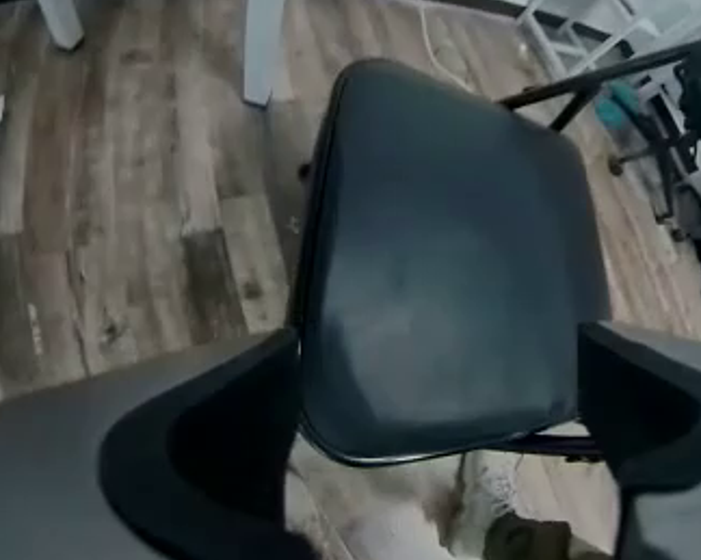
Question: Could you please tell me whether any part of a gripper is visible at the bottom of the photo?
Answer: Yes, dark gripper parts are visible at the lower left and lower right.

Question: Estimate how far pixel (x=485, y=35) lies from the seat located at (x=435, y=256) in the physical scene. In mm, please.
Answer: 1153

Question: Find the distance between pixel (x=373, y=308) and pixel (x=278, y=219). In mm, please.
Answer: 441

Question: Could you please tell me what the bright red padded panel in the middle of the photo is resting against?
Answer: The padded panel in the middle is actually black or very dark, not bright red.

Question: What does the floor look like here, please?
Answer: Wood-look planks in brown and grey tones

